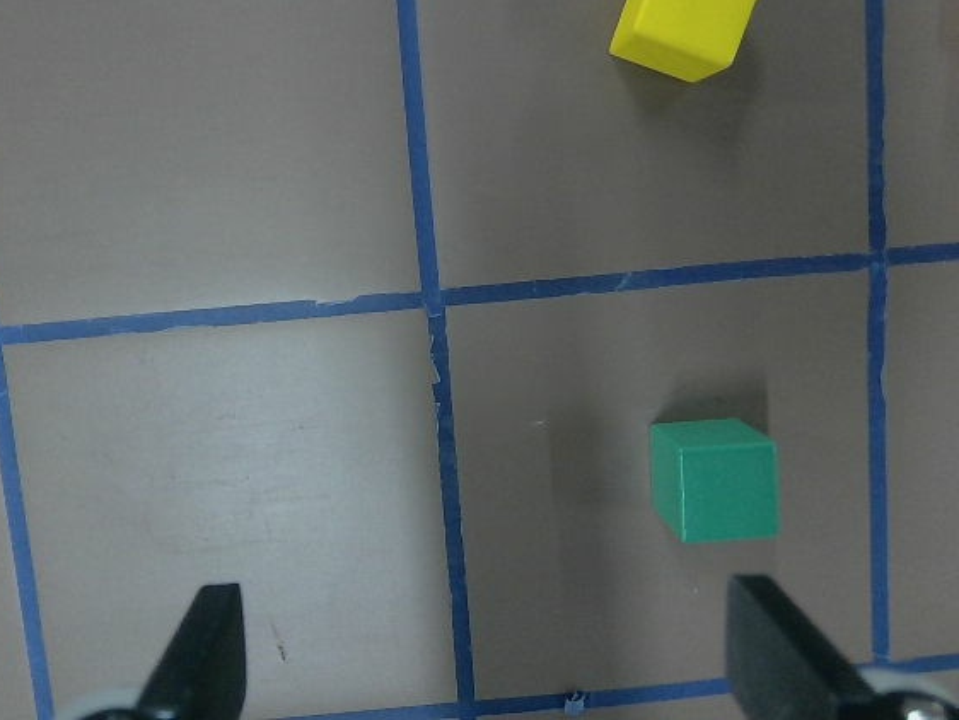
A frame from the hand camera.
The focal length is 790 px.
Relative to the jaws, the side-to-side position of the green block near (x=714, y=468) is 13.1 centimeters right.
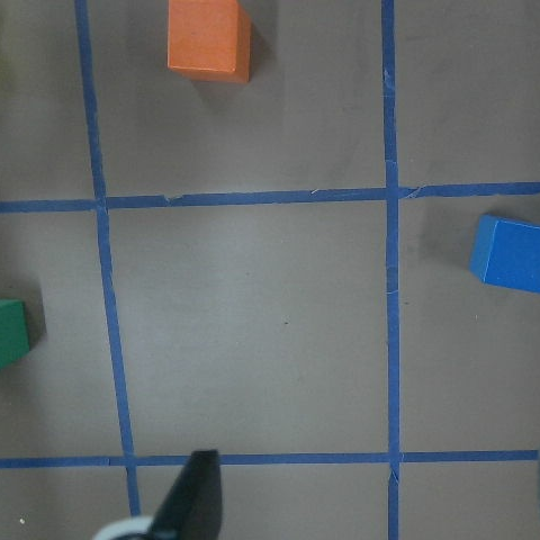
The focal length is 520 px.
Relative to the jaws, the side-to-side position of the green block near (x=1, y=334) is 29.1 centimeters left.
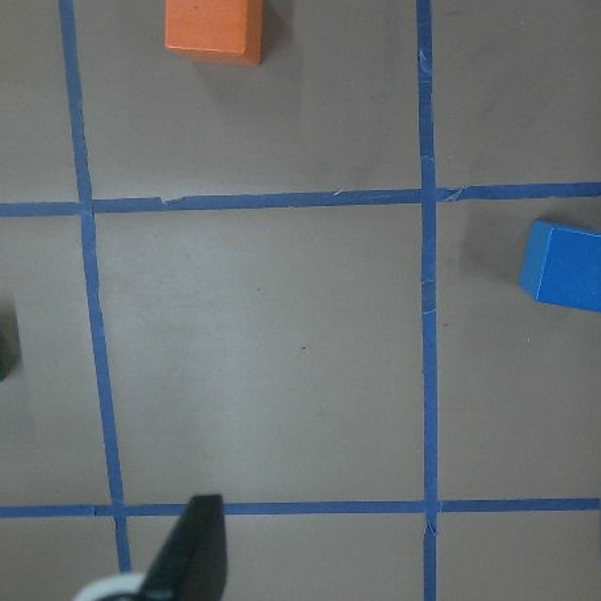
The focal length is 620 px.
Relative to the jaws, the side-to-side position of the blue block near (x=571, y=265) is 11.9 centimeters right.
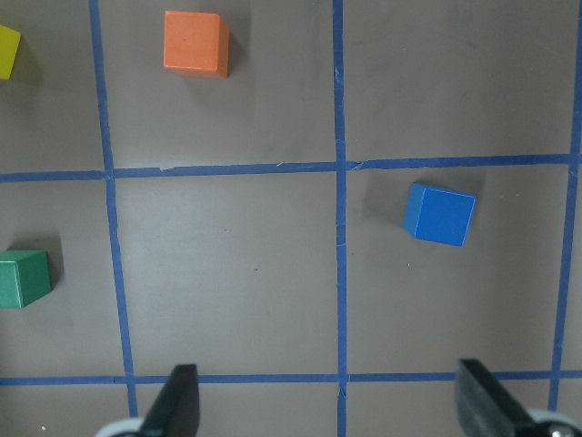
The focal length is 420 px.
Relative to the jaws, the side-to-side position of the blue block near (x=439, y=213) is 12.4 centimeters right.
